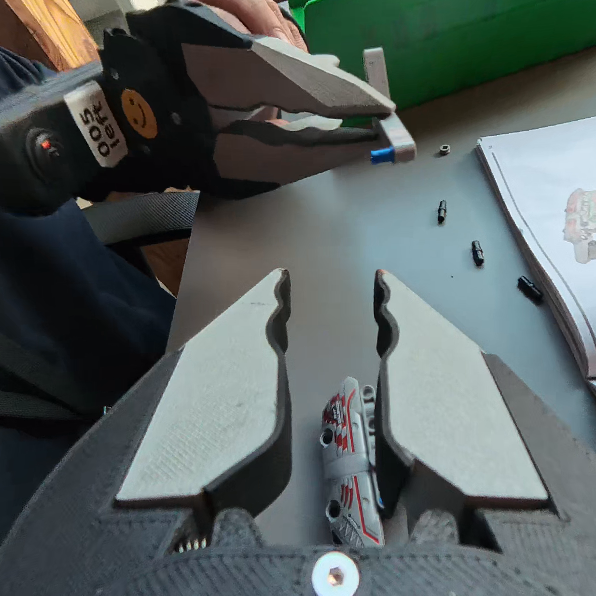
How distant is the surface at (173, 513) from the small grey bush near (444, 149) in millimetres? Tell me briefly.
Around 307 millimeters.

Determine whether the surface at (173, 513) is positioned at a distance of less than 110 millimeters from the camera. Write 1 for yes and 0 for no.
1

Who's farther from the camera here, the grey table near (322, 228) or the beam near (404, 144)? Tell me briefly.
My answer is the grey table.

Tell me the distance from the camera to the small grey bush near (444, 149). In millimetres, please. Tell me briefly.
I'd say 295 millimeters.

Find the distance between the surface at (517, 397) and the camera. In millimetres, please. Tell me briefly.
Its depth is about 77 millimeters.

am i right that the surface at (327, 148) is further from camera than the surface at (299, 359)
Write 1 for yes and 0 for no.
0

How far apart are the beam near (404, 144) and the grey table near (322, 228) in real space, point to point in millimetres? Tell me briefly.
Around 152 millimeters.

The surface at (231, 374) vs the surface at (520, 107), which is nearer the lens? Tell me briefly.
The surface at (231, 374) is in front.

